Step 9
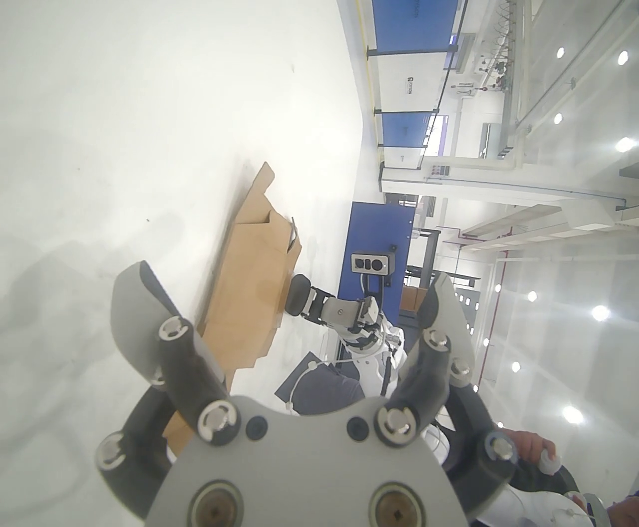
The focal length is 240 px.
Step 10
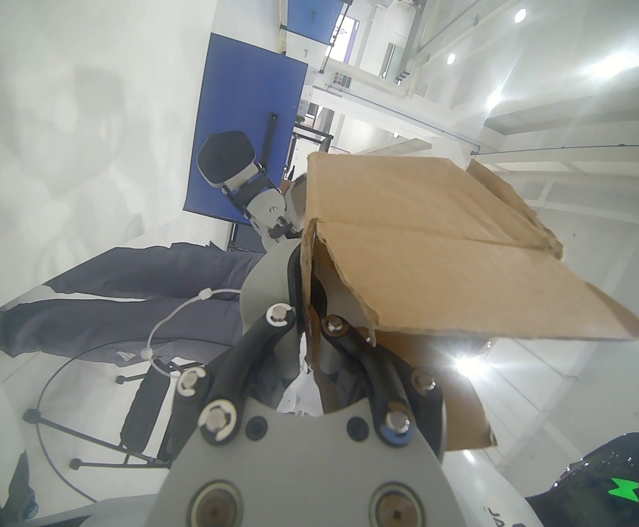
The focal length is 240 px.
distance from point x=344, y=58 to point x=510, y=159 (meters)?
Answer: 4.55
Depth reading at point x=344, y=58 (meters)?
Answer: 5.72
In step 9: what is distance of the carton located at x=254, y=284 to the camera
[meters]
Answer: 0.23
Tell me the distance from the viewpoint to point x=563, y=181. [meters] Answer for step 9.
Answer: 5.23
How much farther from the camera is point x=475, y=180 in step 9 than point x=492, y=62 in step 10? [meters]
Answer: 1.59
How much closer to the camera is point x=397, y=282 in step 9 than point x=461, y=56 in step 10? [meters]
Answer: 4.12
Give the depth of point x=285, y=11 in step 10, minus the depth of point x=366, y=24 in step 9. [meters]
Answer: 1.26
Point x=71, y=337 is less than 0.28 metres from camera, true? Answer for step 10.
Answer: No.
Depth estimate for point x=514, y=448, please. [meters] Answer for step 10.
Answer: 3.97
